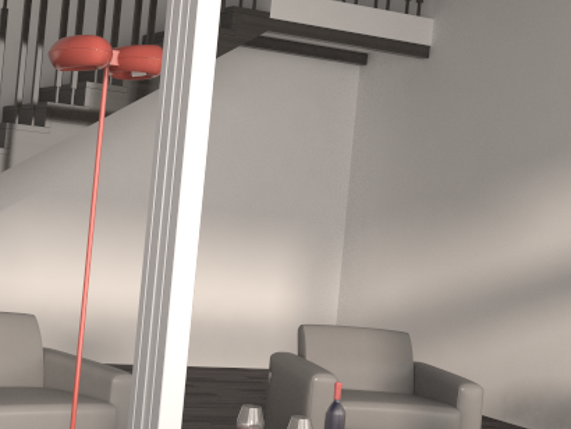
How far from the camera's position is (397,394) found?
6.72 meters

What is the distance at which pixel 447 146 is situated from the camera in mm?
9764

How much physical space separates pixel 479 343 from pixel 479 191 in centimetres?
113

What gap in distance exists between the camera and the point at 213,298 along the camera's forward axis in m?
10.3

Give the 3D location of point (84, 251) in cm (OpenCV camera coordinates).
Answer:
(-159, 29, 967)

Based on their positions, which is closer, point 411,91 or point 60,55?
point 60,55

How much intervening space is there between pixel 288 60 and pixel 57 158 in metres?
2.25

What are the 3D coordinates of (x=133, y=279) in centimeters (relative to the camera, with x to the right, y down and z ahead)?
(-123, 52, 989)

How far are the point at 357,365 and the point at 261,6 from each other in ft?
11.5

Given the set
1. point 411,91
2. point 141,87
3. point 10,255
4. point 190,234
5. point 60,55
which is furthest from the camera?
point 411,91

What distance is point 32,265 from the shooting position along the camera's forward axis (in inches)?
372

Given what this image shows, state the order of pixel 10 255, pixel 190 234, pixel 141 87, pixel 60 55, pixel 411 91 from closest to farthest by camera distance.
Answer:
pixel 190 234 < pixel 60 55 < pixel 141 87 < pixel 10 255 < pixel 411 91

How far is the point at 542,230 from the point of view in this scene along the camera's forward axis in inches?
346

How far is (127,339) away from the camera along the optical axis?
990 cm

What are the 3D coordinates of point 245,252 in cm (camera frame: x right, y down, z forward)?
(-34, 32, 1041)

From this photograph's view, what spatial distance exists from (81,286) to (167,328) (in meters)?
7.18

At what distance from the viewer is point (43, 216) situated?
949 cm

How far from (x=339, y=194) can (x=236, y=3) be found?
6.70ft

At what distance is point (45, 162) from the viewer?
31.1 ft

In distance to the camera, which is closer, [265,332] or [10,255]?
[10,255]

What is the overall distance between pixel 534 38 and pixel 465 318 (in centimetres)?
212

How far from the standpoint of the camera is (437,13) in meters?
10.0

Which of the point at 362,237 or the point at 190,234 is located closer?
the point at 190,234
